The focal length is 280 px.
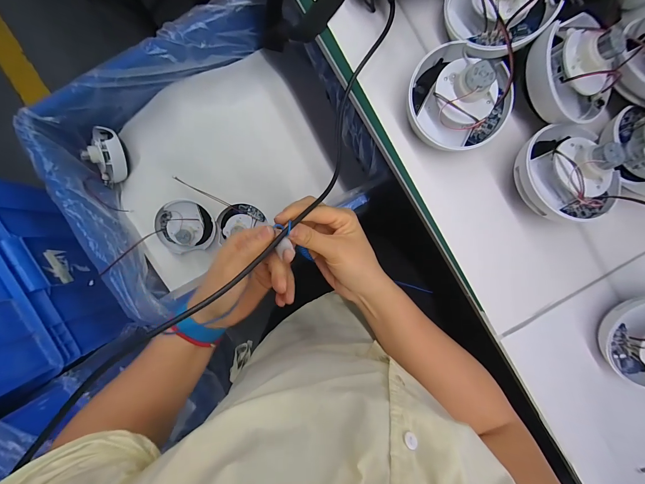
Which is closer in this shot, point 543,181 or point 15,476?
point 15,476

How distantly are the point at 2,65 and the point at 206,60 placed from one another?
1.052 meters

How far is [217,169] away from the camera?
1.884ft

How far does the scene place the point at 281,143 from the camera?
58.3 cm

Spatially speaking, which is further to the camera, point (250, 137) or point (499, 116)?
point (250, 137)

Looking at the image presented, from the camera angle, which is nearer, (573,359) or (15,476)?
(15,476)

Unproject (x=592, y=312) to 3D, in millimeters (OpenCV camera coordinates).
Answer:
(337, 87, 351)

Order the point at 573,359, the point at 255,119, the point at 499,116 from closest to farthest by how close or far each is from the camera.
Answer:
the point at 499,116, the point at 573,359, the point at 255,119

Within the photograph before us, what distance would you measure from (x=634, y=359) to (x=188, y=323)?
1.563ft

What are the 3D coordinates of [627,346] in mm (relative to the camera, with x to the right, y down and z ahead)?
(339, 116, 313)

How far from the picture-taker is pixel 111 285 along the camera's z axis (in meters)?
0.490

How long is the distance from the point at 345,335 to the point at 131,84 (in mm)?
562

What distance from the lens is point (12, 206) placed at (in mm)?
561

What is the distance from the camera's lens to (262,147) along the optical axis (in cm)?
58.2

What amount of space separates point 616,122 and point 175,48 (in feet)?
2.051

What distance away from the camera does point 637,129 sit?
309 millimetres

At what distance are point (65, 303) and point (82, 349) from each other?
0.102m

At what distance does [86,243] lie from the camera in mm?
477

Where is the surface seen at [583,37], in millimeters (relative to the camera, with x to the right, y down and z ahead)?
(254, -200, 274)

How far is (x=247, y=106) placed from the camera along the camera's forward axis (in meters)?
0.555

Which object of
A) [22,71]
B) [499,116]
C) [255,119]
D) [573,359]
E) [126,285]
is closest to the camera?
[499,116]

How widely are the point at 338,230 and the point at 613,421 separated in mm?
405

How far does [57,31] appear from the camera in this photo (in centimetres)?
91.5
